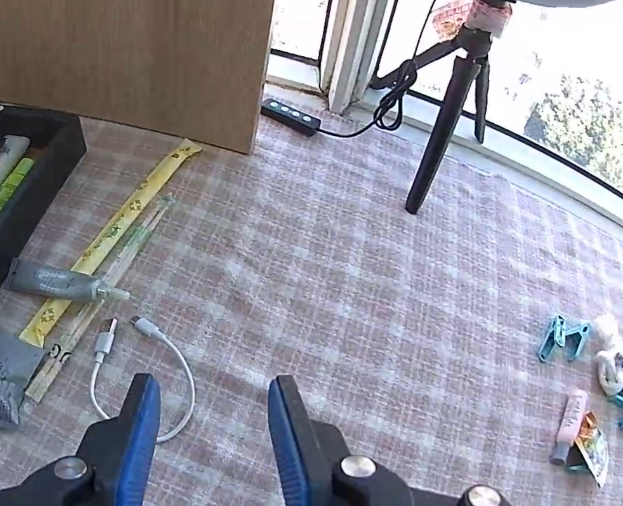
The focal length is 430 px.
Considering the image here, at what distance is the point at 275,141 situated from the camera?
0.445m

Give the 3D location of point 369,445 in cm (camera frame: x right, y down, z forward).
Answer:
(4.8, 13.9, 29.5)

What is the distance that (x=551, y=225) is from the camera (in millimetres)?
474

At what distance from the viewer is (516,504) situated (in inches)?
11.35

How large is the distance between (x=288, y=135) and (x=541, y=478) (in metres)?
0.418

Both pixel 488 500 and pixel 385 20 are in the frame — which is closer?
pixel 488 500

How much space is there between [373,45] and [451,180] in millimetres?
169

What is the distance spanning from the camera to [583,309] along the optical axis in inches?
16.37

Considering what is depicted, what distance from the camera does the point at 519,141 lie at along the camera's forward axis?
1.683 ft

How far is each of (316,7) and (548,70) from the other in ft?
0.946

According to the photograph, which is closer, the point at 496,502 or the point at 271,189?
the point at 496,502

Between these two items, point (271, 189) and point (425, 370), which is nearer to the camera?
point (425, 370)

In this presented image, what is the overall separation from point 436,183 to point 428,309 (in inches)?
6.19

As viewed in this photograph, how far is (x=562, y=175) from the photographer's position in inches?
20.06

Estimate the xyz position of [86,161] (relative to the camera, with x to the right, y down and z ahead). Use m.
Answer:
(-0.221, -0.095, 0.384)

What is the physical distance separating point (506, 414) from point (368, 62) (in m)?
0.376

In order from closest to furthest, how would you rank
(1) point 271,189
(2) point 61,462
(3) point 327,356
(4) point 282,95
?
(2) point 61,462 < (3) point 327,356 < (1) point 271,189 < (4) point 282,95

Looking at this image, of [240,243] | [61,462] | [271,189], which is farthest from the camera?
[271,189]

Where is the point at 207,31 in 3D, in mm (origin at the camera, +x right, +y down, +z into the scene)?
(-83, -199, 341)

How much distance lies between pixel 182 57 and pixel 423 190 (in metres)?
0.260

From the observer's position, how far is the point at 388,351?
34.0cm

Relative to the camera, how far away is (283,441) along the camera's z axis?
9.5cm

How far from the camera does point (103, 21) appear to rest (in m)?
0.339
